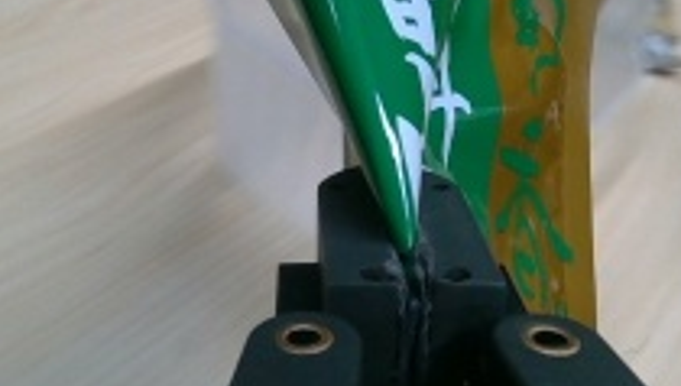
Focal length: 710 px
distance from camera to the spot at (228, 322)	11 inches
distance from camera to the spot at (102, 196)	12 inches
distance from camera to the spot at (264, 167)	13 inches
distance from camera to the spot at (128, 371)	10 inches
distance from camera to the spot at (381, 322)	3 inches
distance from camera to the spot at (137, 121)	14 inches
